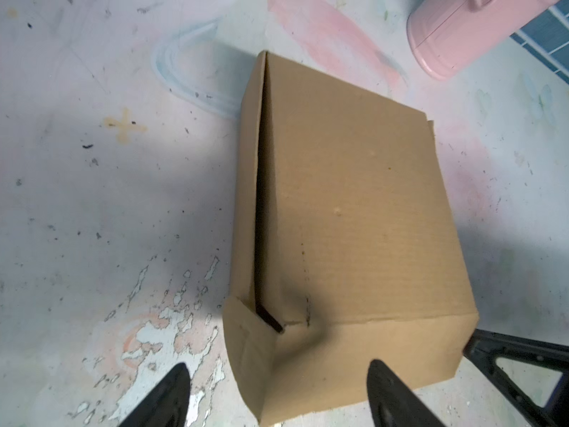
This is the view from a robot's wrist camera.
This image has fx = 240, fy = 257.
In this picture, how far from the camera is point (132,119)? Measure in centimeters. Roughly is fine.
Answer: approximately 17 cm
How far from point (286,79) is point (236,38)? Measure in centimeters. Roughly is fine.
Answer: approximately 9 cm
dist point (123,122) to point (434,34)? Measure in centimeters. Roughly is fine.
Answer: approximately 34 cm
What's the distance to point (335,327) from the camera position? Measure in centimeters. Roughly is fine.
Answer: approximately 11 cm
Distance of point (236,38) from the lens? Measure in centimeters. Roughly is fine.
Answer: approximately 22 cm
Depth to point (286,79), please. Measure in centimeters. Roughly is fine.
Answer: approximately 16 cm
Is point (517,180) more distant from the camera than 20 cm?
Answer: yes
